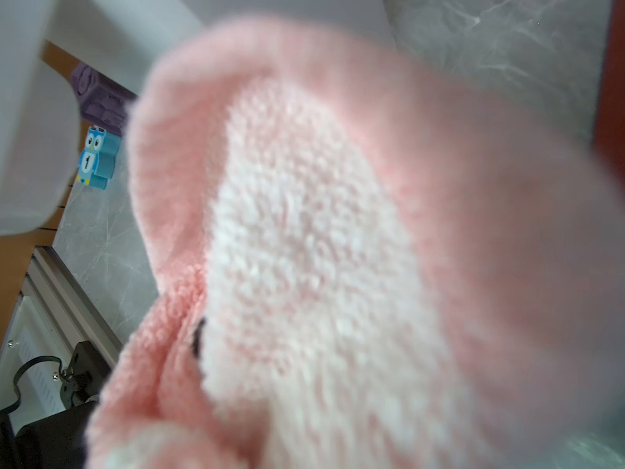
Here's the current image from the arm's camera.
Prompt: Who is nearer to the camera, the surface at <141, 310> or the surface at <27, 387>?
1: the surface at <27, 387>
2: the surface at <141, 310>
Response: 2

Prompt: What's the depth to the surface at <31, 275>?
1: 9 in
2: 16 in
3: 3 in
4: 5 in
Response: 2

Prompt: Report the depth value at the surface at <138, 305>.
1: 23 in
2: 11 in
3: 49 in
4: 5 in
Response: 2

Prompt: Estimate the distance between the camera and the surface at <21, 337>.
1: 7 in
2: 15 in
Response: 2

